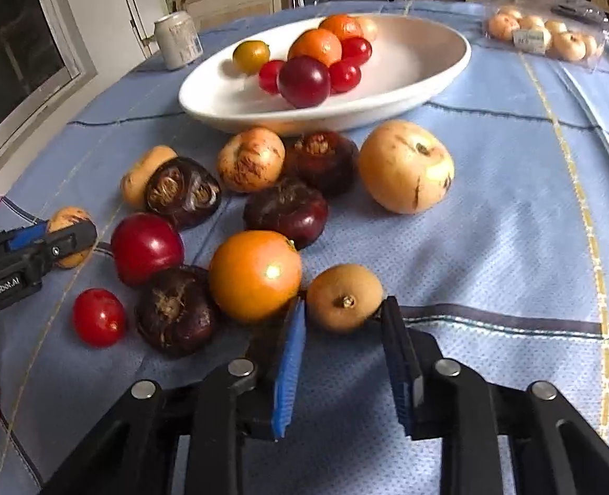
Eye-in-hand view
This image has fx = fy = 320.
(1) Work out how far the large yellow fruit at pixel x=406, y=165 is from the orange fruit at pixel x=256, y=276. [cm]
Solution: Approx. 7.9cm
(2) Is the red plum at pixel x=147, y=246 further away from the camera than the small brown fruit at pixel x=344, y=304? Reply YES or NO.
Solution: YES
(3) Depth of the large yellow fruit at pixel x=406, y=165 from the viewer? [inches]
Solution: Approx. 5.2in
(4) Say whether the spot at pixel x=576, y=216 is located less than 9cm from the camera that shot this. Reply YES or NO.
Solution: NO
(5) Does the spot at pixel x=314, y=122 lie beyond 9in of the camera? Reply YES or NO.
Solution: NO
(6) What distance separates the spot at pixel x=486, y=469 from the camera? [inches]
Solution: Approx. 1.7in
